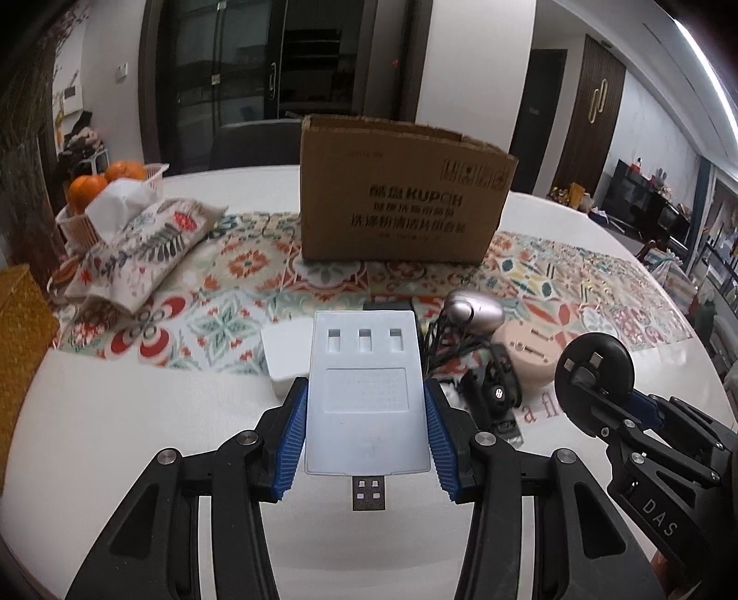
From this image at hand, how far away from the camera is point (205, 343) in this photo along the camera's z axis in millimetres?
219

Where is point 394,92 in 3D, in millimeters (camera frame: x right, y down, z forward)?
(157, -1231, 1220)

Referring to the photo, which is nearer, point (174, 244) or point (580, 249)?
point (174, 244)

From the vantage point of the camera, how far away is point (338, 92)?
251.9 cm

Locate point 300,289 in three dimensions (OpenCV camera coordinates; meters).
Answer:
(-0.066, -0.025, 0.280)

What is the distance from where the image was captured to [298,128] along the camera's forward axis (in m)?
0.621

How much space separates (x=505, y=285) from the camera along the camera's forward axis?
0.326m

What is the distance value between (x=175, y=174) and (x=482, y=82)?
73.29 inches

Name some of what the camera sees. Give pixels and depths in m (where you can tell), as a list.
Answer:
- white cube adapter (286, 356): 0.194 m
- flat white USB charger (367, 393): 0.109 m
- floral tissue cover (139, 249): 0.223 m
- open cardboard box (401, 203): 0.272 m
- white table (116, 416)

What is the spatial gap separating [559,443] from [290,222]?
0.415m

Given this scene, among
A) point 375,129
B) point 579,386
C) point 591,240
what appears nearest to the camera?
point 579,386

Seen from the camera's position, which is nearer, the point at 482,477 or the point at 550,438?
the point at 482,477

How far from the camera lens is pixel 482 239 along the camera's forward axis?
1.034 feet

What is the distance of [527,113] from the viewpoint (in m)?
2.305

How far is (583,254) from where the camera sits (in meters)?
0.459

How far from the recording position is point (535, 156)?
2.344m

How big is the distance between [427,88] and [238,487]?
1.584 m

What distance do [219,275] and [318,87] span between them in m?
3.417
